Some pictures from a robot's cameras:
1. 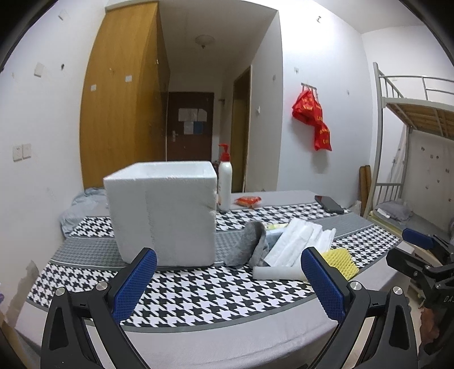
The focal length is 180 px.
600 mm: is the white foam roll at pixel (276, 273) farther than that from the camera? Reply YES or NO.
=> NO
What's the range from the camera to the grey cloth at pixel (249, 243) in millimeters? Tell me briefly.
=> Maybe 292 mm.
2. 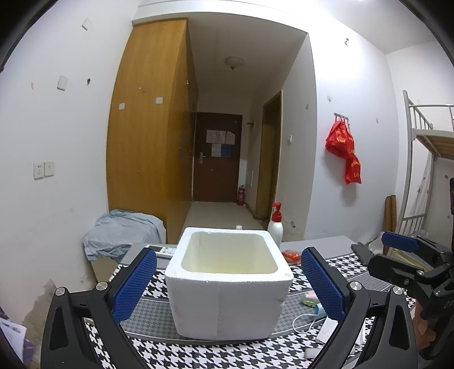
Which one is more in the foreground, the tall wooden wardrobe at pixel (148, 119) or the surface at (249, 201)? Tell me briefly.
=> the tall wooden wardrobe at pixel (148, 119)
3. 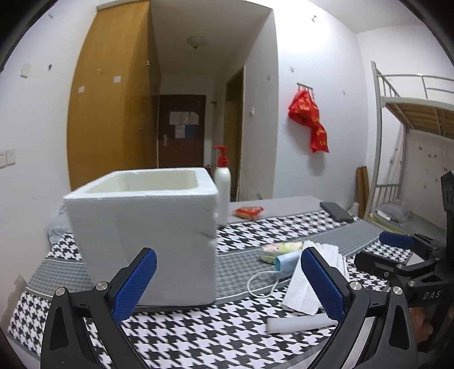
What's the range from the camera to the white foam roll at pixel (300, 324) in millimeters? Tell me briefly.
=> The camera is 163 mm from the white foam roll at pixel (300, 324).
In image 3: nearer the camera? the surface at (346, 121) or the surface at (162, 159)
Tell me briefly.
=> The surface at (346, 121) is closer.
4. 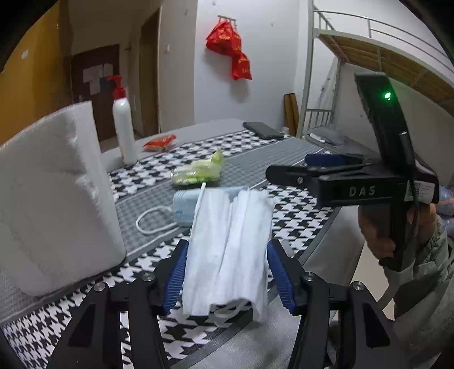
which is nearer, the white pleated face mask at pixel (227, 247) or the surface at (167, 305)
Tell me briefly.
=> Closer: the surface at (167, 305)
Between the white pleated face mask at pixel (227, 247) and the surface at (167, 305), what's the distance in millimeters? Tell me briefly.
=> About 62 mm apart.
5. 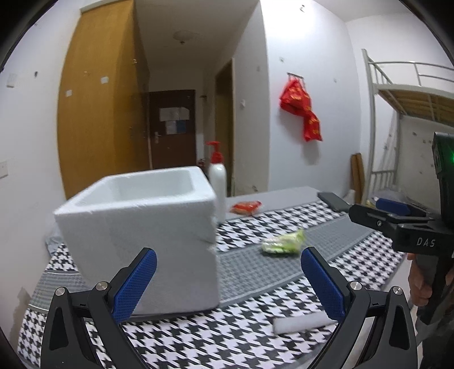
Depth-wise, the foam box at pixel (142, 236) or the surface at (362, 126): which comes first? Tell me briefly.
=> Pretty sure it's the foam box at pixel (142, 236).
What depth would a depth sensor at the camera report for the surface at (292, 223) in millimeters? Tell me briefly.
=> Roughly 425 mm from the viewpoint.
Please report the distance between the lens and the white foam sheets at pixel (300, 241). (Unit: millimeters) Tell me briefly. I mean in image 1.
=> The white foam sheets at pixel (300, 241) sits about 302 mm away.
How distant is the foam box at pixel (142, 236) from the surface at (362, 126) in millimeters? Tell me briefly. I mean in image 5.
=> 2766 mm
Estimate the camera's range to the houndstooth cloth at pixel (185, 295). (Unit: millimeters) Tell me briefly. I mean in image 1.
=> It's roughly 228 mm from the lens.
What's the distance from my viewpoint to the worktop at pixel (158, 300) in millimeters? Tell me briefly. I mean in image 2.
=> Around 329 mm.
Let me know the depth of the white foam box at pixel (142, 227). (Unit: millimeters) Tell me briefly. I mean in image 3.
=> It's about 156 mm away.
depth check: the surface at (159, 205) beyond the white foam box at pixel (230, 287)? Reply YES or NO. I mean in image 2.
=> YES
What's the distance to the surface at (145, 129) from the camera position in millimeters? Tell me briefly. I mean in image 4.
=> Estimated at 2472 mm.
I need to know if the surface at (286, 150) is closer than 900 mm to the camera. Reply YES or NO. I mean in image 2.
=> NO
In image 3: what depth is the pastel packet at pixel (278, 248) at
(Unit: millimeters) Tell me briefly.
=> Close to 301 mm.
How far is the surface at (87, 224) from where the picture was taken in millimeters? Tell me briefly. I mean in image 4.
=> Its depth is about 112 mm.
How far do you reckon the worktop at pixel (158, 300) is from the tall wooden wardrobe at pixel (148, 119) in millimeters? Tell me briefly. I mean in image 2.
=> That's roughly 1377 mm.
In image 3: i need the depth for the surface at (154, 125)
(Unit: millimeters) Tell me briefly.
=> It's roughly 2977 mm from the lens.
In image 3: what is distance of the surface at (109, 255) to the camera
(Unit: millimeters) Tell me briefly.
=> Close to 156 mm.
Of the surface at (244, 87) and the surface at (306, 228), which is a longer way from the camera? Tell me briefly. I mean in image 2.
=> The surface at (244, 87) is the more distant one.
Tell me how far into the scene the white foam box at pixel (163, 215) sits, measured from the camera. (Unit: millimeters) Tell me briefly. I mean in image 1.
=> I'd say 249 mm.
